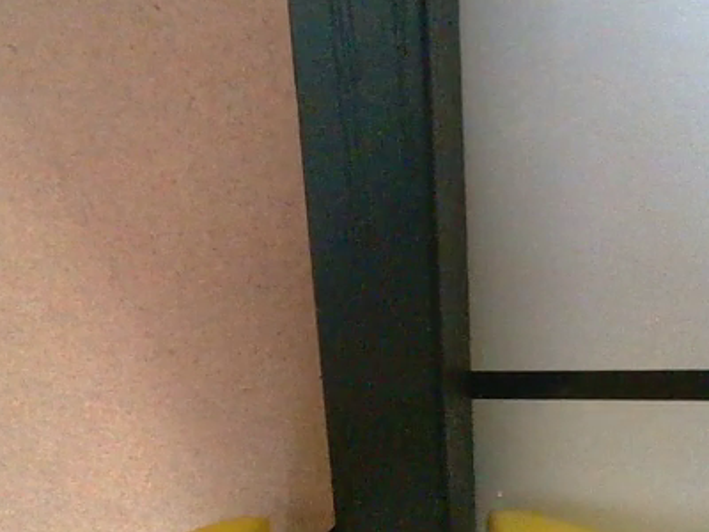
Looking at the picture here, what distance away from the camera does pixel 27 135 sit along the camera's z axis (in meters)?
0.108

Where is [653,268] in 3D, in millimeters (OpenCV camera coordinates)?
(35, 0, 80)

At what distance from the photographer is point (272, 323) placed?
0.329 feet

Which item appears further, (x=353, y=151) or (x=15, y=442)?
(x=15, y=442)

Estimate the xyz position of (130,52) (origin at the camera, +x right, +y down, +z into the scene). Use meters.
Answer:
(-0.031, -0.030, 0.098)

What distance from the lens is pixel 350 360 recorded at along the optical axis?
0.080 m

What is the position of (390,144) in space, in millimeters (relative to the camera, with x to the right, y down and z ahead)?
(4, -13, 73)

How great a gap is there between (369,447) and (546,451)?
25 millimetres

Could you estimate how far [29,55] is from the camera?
104mm

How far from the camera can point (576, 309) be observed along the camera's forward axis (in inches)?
3.33

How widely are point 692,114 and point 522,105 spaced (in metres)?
0.018

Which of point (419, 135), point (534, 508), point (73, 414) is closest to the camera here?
point (419, 135)

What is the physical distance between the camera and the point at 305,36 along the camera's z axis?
74 millimetres

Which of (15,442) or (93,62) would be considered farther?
(15,442)

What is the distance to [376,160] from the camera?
7.4 centimetres

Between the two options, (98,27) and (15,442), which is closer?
(98,27)

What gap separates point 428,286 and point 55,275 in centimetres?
6.8

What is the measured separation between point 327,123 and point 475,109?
1.8 cm

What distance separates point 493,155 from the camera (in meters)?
0.082

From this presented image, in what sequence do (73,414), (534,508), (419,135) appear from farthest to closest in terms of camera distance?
(73,414) → (534,508) → (419,135)

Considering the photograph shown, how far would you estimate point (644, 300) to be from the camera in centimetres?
8.2

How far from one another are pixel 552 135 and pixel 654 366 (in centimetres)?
3.0

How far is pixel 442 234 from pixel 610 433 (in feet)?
0.115
